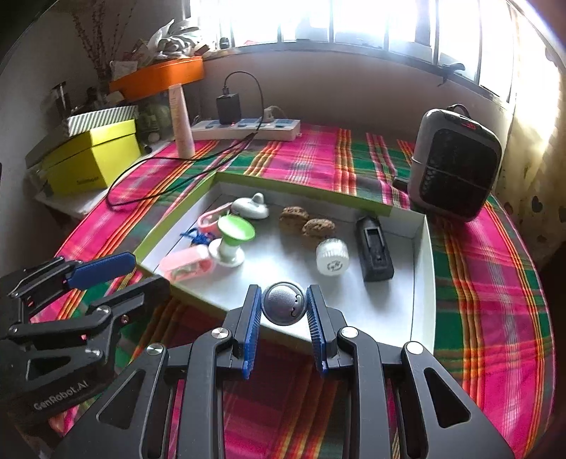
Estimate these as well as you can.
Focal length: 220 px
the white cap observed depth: 0.167 meters
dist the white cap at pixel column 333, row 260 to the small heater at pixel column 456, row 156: 0.190 meters
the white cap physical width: 0.026 meters
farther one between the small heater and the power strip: the power strip
